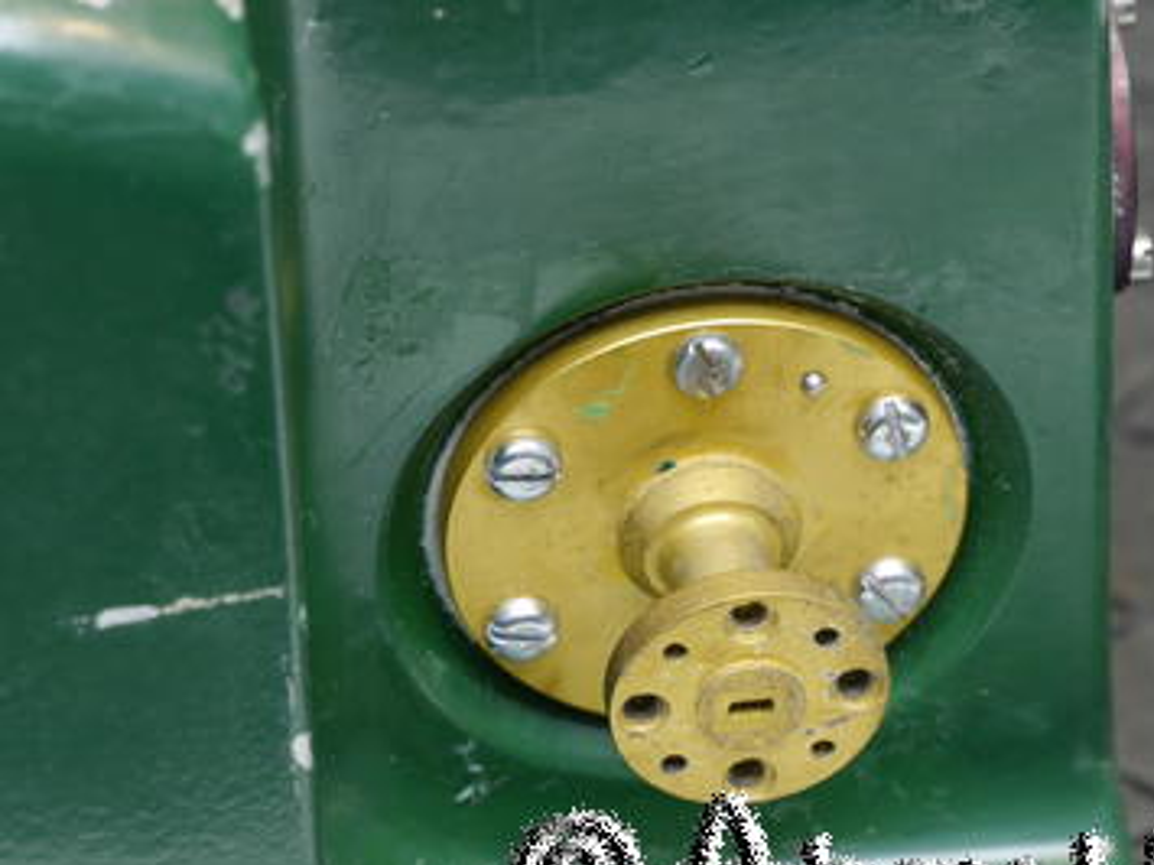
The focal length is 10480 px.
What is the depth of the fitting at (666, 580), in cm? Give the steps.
Edge pixels: (428, 529), (964, 529)
Actual size ≈ 3.7 cm
Size in the image = 964 - 428 = 536 px
Distance = focal length × actual size / size in the image = 10480 × 3.7 / 536 = 72.3 cm
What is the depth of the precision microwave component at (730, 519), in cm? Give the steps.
Edge pixels: (428, 529), (964, 529)
Actual size ≈ 3.7 cm
Size in the image = 964 - 428 = 536 px
Distance = focal length × actual size / size in the image = 10480 × 3.7 / 536 = 72.3 cm
